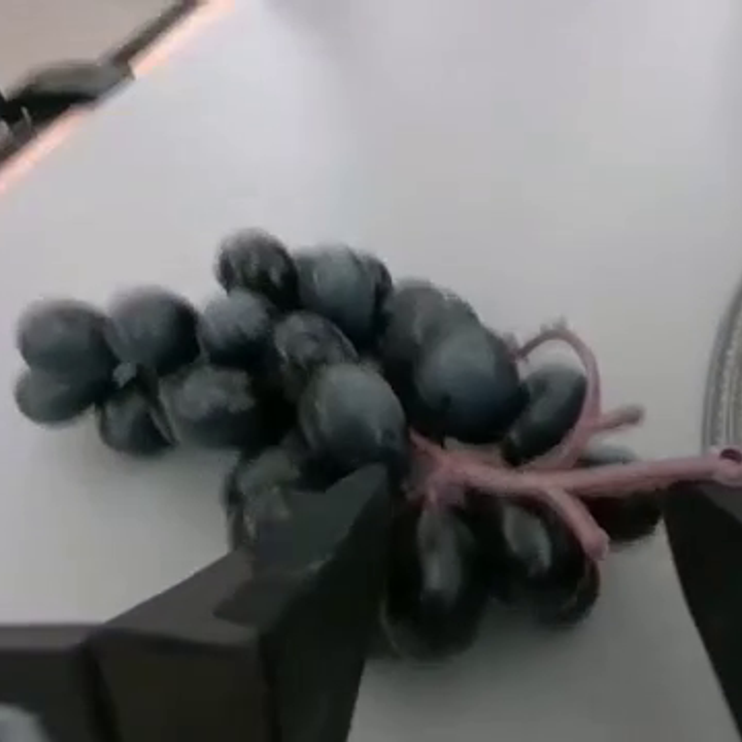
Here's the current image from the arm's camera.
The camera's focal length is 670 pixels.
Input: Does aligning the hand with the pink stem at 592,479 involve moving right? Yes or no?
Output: yes
